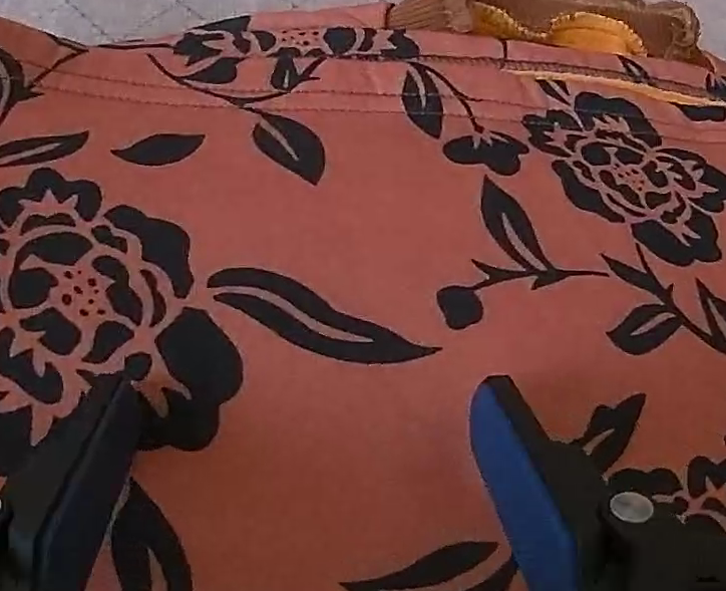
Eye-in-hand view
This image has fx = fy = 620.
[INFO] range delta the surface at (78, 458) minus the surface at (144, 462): -1.2 inches
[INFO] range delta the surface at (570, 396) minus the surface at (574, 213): -1.3 inches
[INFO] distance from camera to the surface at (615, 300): 6.5 inches
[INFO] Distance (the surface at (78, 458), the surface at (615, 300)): 5.5 inches
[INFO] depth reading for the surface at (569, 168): 7.4 inches
